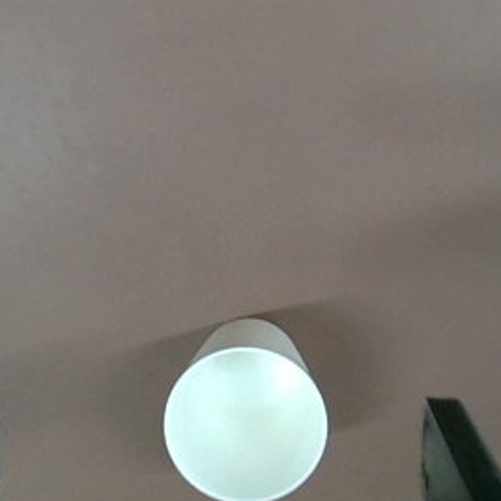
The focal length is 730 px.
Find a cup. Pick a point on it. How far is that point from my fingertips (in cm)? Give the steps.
Where the fingertips would meet: at (209, 437), depth ~ 16.4 cm
Cup: at (245, 415), depth ~ 41.6 cm
Forward = object depth - fingertip depth = 41.6 - 16.4 = 25.2 cm
Right of the fingertips ~ 0.5 cm
Down from the fingertips ~ 8.3 cm
Distance = sqrt(forward**2 + right**2 + down**2) = sqrt(25.2**2 + 0.5**2 + 8.3**2) = 26.5 cm
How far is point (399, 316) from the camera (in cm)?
42.0
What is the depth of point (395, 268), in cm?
41.7
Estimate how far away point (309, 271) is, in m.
0.418
